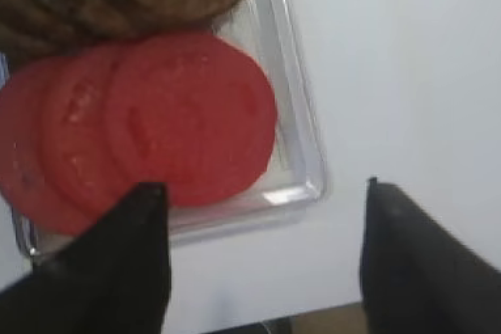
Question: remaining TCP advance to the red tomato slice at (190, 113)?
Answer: About 15.9 centimetres along the axis.

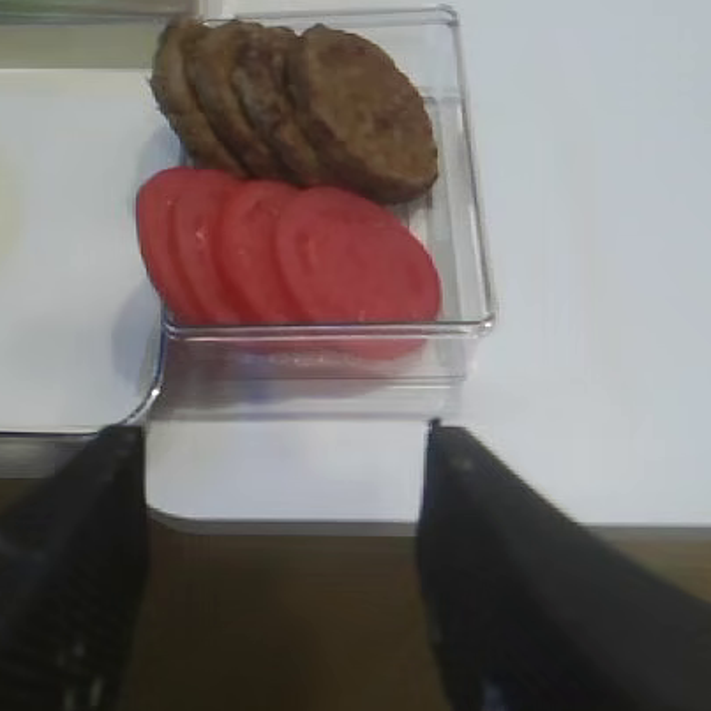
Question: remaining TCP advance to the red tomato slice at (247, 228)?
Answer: About 24.9 centimetres along the axis.

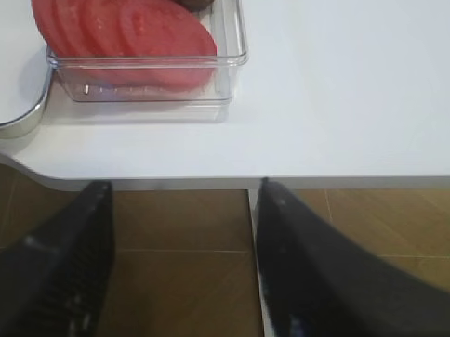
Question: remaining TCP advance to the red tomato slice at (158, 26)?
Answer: About 23.6 centimetres along the axis.

